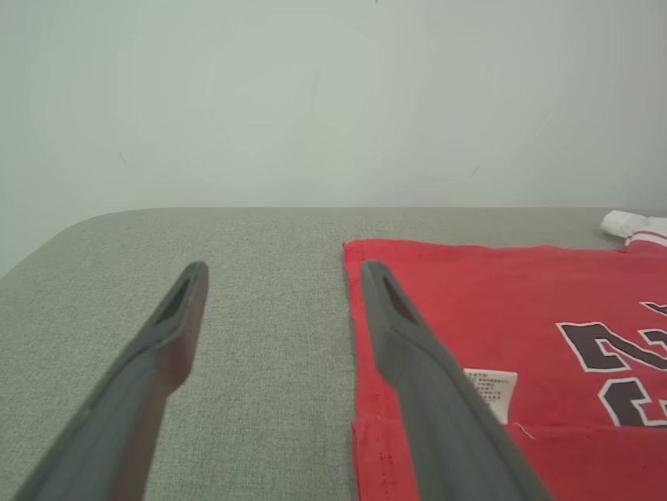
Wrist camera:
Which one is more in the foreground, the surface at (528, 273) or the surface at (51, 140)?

The surface at (528, 273), it seems.

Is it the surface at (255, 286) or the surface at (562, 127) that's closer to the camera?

The surface at (255, 286) is the nearer one.

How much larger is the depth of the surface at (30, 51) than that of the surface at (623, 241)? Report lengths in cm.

Roughly 10.6 centimetres.

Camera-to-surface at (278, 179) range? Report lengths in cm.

66.0 centimetres or so.

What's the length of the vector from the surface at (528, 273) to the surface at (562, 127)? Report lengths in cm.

About 41.8 centimetres, straight-line.

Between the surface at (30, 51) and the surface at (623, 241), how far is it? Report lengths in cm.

Estimated: 83.8 centimetres.

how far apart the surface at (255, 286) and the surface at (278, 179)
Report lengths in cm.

I'd say 37.1 centimetres.

